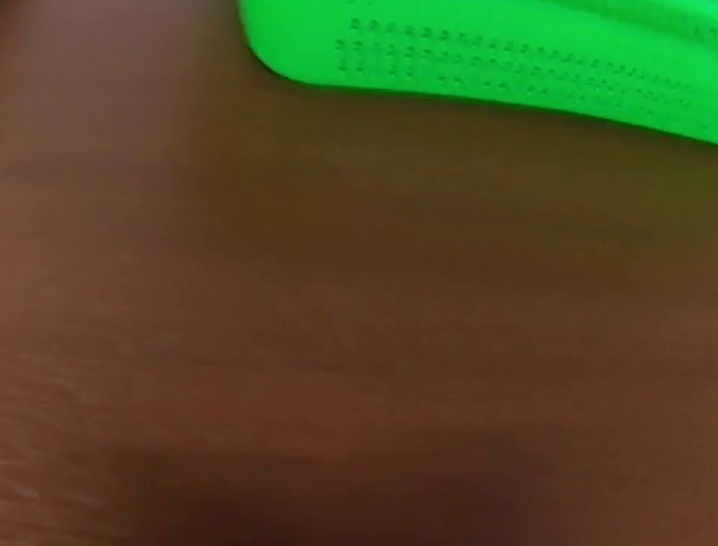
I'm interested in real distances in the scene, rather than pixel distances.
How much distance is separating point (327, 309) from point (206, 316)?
0.126 feet

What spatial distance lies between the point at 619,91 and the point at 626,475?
0.595 feet

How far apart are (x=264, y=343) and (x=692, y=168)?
24.7 cm

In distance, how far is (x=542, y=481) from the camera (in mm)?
180

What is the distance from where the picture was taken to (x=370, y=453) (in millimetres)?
176

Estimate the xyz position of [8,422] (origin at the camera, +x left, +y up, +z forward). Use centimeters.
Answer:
(10.2, -4.3, 15.6)

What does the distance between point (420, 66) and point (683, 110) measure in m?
0.146

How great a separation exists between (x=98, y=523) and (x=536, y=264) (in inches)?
6.89

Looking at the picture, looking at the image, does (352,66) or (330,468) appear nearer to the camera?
(330,468)

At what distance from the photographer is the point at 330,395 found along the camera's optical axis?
184mm

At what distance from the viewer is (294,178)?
0.231 meters

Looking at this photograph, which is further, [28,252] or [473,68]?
[473,68]

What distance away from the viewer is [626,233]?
0.253 meters

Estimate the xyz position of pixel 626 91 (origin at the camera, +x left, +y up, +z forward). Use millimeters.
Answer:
(-130, 88, 273)

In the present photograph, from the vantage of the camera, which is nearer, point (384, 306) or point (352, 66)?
point (384, 306)

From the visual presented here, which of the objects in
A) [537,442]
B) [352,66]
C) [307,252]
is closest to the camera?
[537,442]

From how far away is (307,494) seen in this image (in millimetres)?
165

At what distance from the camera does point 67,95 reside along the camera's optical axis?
235mm

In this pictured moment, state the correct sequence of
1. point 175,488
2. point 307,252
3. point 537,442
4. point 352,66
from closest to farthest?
point 175,488, point 537,442, point 307,252, point 352,66

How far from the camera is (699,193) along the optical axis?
285 mm

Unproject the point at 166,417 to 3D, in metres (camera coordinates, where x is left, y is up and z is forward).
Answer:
(0.055, -0.041, 0.169)

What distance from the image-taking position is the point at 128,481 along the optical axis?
0.509 feet

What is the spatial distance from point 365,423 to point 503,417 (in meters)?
0.045
